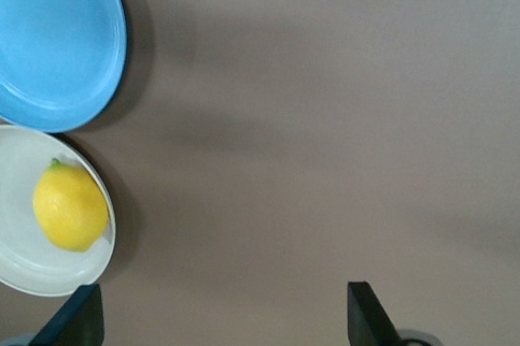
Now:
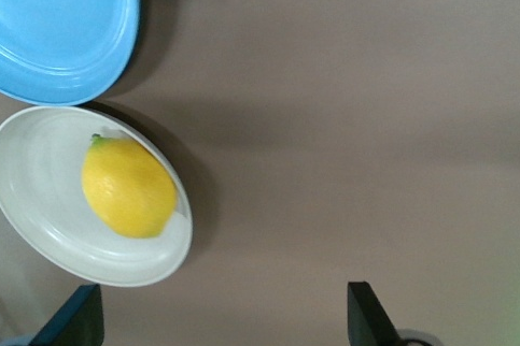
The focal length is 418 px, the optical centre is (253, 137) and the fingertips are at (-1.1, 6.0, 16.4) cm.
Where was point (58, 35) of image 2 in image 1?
[50, 76]
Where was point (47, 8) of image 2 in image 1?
[48, 54]
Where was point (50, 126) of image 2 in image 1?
[15, 142]
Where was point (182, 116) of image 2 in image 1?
[130, 161]
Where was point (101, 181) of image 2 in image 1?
[51, 196]
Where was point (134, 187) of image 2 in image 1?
[77, 207]
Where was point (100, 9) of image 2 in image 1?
[91, 64]
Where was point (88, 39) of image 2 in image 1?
[74, 84]
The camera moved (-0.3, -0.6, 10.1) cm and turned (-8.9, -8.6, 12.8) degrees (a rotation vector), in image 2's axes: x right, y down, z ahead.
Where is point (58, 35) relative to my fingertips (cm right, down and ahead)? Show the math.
Same point in image 1: (50, 76)
Lens distortion: small
Without the rotation = (50, 76) rotated by (8.9, 8.6, -12.8) degrees = (103, 53)
Disparity in x = 103 - 58 = 45 px
Pixels from centre = 103 - 253 = -150 px
Depth = (focal length × move right - pixels from centre × move ahead) / disparity = (418 × (-0.3) - (-150) × 10.1) / 45 = (-125.4 - (-1515)) / 45 = 1389.6 / 45 = 30.9 cm
Right of the camera = (x - centre x) × depth / focal length = (58 - 253) × 30.9 / 418 = -14.4 cm
Down from the camera = (y - centre y) × depth / focal length = (35 - 137) × 30.9 / 418 = -7.5 cm
From the fingertips = (right, down, depth) - fingertips = (-14.4, -7.5, 30.9) - (-1.1, 6.0, 16.4) = (-13.3, -13.5, 14.5) cm
If I closed now, would that point be between the fingertips? no
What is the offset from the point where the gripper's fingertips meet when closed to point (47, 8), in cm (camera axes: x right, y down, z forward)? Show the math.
Same point in image 1: (48, 54)
Lens distortion: small
Without the rotation = (48, 54) rotated by (8.9, 8.6, -12.8) degrees = (96, 32)
Disparity in x = 96 - 47 = 49 px
Pixels from centre = 96 - 253 = -157 px
Depth = (focal length × move right - pixels from centre × move ahead) / disparity = (418 × (-0.3) - (-157) × 10.1) / 49 = (-125.4 - (-1585.7)) / 49 = 1460.3 / 49 = 29.8 cm
Right of the camera ≈ -14.8 cm
Down from the camera ≈ -9.3 cm
From the fingertips = (right, down, depth) - fingertips = (-14.8, -9.3, 29.8) - (-1.1, 6.0, 16.4) = (-13.7, -15.3, 13.4) cm
If I closed now, would that point be between the fingertips? no
